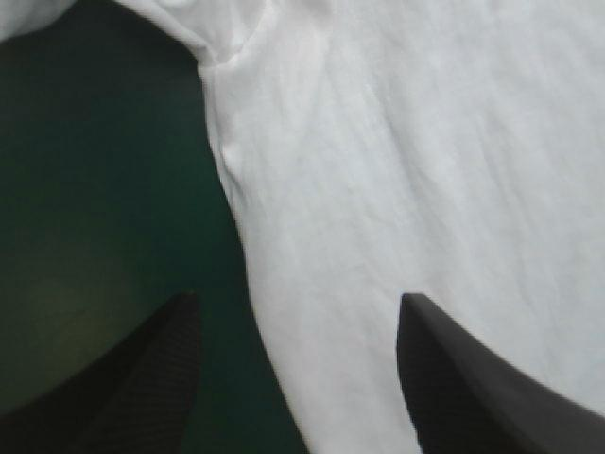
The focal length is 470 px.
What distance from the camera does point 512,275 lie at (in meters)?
0.195

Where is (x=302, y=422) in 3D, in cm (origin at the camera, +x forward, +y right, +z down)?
(19.0, 0.1, 8.9)

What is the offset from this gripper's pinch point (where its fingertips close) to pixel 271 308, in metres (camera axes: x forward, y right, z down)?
(0.060, -0.012, 0.009)

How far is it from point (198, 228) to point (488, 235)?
117mm

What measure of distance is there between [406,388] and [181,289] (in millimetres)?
98

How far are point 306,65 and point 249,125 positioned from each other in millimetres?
33

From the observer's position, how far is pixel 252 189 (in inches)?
7.01

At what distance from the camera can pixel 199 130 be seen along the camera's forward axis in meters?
0.175

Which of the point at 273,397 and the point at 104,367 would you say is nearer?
the point at 104,367

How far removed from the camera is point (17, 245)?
6.64 inches

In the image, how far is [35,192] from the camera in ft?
0.554

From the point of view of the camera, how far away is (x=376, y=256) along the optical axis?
7.38 inches

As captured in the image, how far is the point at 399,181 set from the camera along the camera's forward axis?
18.7cm

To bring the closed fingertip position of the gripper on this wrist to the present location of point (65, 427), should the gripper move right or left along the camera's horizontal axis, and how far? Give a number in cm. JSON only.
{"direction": "left", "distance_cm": 3.3}

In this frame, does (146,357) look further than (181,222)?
No

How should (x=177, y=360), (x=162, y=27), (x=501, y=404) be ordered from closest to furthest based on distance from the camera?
(x=501, y=404), (x=177, y=360), (x=162, y=27)

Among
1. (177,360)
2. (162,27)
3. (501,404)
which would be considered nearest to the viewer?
(501,404)

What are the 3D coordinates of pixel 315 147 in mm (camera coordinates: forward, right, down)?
(183, 6, -22)

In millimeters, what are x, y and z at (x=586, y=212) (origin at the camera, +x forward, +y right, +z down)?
(193, 118, 4)

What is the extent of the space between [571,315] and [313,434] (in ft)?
0.384

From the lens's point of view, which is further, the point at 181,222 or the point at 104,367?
the point at 181,222

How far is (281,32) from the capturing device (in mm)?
179

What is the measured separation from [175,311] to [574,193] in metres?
0.169

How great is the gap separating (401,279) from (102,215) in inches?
4.59

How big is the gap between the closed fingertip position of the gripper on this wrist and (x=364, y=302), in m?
0.069

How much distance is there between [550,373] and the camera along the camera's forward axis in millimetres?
197

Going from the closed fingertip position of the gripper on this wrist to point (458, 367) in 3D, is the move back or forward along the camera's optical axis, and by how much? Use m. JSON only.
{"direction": "back", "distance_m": 0.037}
